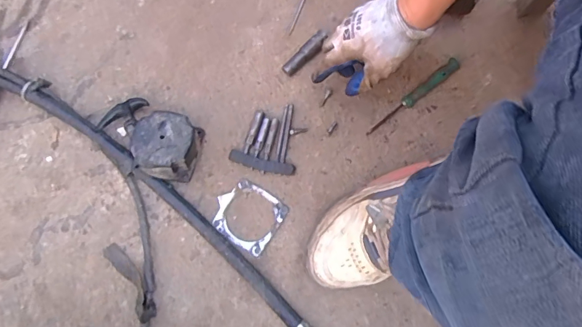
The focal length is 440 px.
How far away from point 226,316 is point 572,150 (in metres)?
0.524

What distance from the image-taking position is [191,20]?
64.7cm

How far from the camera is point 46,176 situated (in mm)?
630

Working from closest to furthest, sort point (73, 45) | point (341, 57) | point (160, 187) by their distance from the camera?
point (341, 57), point (160, 187), point (73, 45)

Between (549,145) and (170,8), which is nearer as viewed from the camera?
(549,145)

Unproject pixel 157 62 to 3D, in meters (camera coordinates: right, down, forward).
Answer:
(-0.195, -0.148, 0.643)

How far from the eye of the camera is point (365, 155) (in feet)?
1.988

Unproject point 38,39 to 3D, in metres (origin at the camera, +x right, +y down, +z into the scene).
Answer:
(-0.384, -0.190, 0.668)

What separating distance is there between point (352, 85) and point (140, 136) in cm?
28.1

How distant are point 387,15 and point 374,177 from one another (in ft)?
0.704

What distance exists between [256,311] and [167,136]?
0.260 m

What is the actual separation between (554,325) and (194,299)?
1.756 feet

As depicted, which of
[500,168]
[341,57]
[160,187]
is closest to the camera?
[500,168]

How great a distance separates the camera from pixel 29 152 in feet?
2.084

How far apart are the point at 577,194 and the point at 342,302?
1.611 ft

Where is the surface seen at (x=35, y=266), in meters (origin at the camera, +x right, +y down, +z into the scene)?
(-0.351, 0.141, 0.603)

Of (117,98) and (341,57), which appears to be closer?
(341,57)

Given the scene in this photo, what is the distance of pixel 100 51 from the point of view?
25.65 inches

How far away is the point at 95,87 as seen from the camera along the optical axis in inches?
25.30

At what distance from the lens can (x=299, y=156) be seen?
1.994ft

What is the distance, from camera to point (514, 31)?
617mm

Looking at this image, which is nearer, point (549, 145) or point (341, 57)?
point (549, 145)

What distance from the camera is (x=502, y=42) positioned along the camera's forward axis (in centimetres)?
61.5
